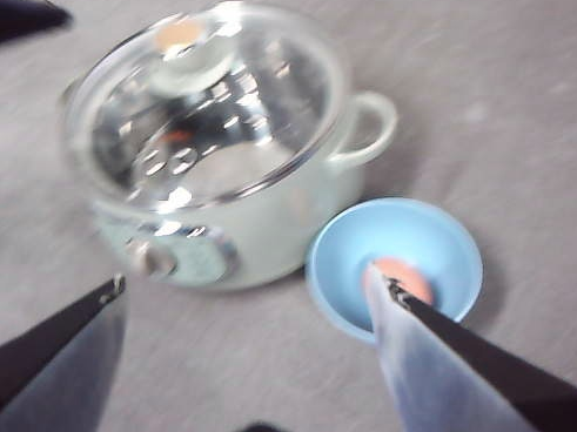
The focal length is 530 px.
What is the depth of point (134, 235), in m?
0.389
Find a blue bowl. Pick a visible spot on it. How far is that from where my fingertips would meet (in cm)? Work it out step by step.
Where the fingertips would meet: at (252, 289), depth ≈ 13.4 cm
Blue bowl: at (449, 230), depth ≈ 40.0 cm
Forward = object depth − fingertip depth = 40.0 − 13.4 = 26.6 cm
Right of the fingertips ≈ 14.8 cm
Down from the fingertips ≈ 0.7 cm
Distance = √(forward² + right² + down²) = √(26.6² + 14.8² + 0.7²) = 30.4 cm
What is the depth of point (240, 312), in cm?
44.6
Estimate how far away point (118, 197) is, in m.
0.381
